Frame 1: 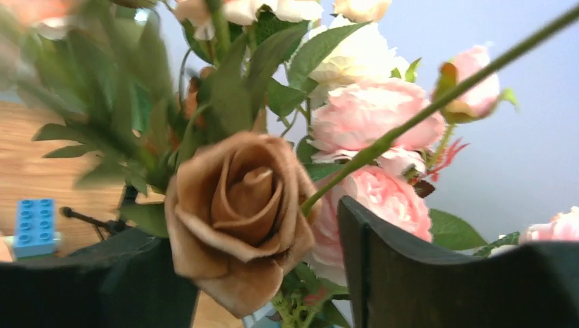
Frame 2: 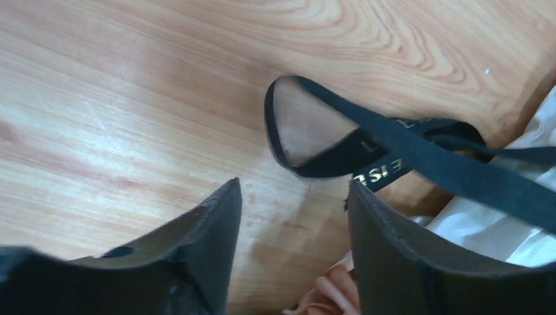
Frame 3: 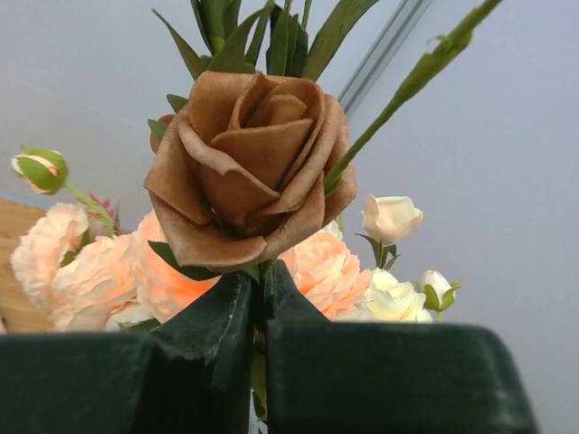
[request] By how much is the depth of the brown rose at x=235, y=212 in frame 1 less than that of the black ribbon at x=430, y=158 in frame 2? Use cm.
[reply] 10.9
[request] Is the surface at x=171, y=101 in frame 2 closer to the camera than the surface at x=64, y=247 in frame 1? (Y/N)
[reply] Y
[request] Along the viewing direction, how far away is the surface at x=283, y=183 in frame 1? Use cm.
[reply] 8.8
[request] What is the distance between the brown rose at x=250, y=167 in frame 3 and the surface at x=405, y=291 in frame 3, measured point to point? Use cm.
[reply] 19.3
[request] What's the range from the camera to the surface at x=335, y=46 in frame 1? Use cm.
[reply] 16.7
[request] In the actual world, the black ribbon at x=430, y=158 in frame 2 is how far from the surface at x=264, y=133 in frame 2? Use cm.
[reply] 9.9
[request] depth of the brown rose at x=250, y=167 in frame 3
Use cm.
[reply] 8.9
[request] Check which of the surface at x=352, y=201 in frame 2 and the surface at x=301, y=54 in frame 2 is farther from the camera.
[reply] surface at x=301, y=54 in frame 2
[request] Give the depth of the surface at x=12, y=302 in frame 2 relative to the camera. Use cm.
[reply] 3.3
